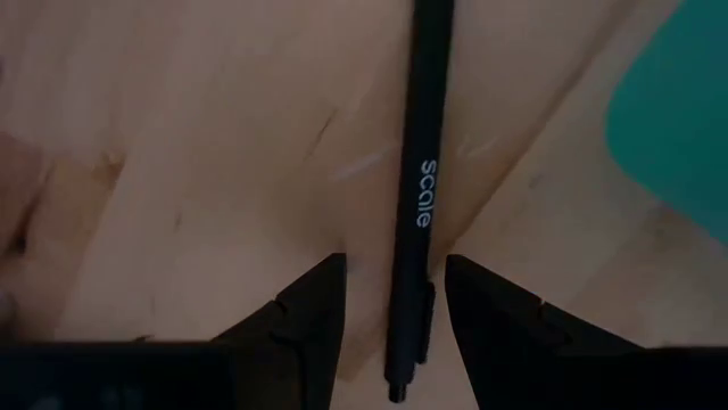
Operator: need distance pixel [481, 239] to pixel [145, 65]
(in mm)
Robot: 108 mm
Operator: how far away is pixel [698, 334] from the camera in this shot
(in mm)
Robot: 132 mm
Operator: Less than 300 mm from the camera: is that where pixel [355, 181] is?
Robot: Yes
Operator: Length of the straight line joining pixel [698, 334] and pixel [355, 181], in mm?
Robot: 136 mm
Operator: Which of pixel [241, 374] and pixel [205, 88] is the camera farther from?
Robot: Pixel [205, 88]
Operator: So which is further, pixel [647, 272] or pixel [145, 65]?
Robot: Pixel [647, 272]
Operator: Can you tell how far pixel [481, 239] is from the camera, in mm?
Robot: 115 mm
